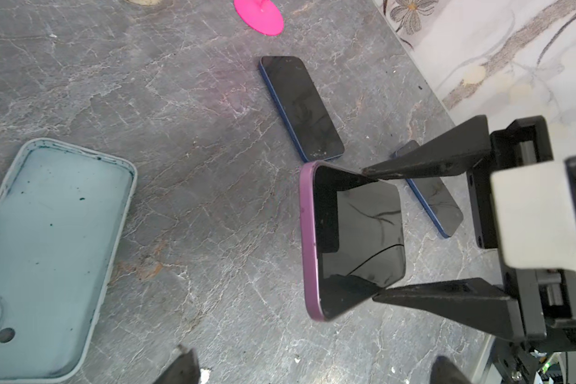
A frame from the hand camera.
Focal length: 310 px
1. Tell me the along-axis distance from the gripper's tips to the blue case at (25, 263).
Approx. 10.3 cm
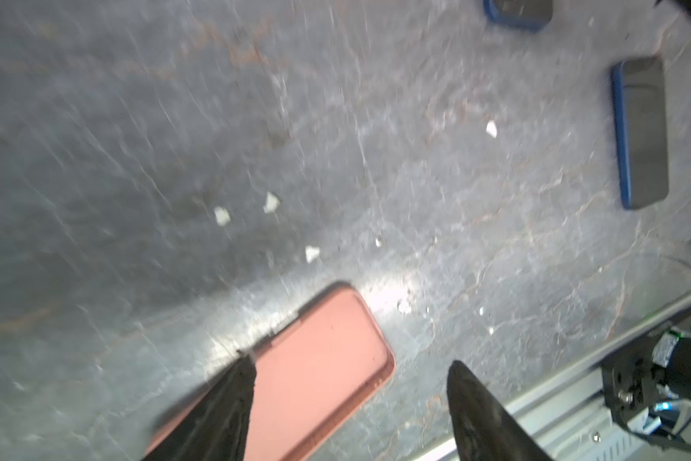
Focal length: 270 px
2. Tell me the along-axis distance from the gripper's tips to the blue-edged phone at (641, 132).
Approx. 22.5 cm
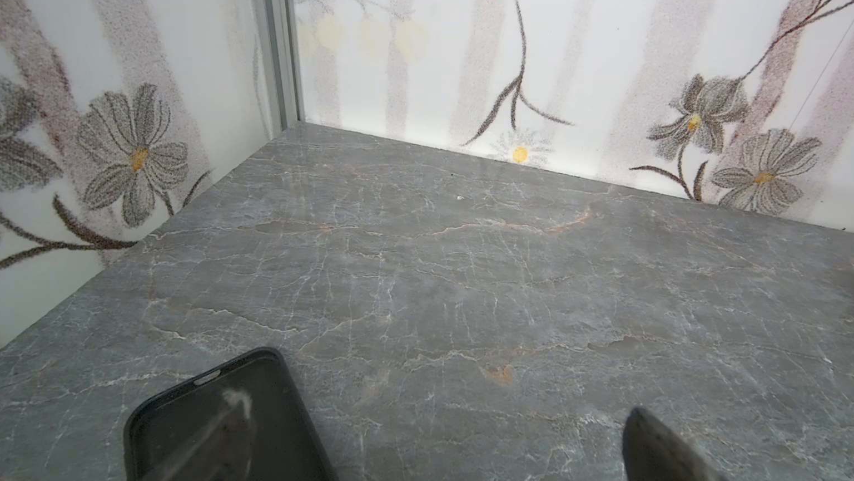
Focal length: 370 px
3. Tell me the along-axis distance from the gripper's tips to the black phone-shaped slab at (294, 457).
Approx. 5.1 cm
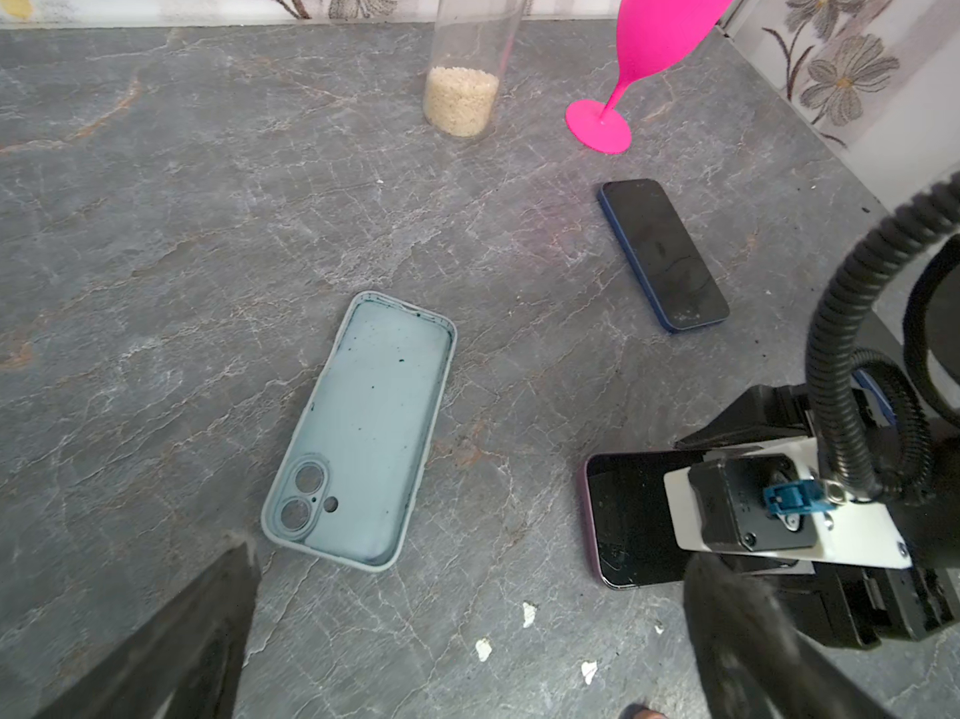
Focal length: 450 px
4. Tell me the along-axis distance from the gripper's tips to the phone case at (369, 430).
Approx. 15.1 cm
